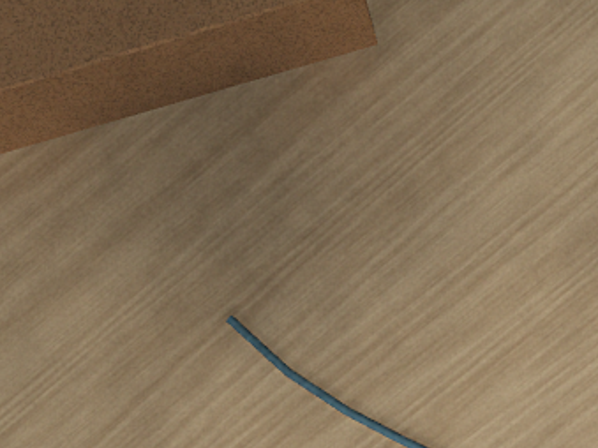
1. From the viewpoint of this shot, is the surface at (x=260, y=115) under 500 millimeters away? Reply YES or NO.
YES.
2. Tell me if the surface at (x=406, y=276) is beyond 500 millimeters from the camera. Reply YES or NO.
NO.
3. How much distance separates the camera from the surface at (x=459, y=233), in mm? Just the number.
235
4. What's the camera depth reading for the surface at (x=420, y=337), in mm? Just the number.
235
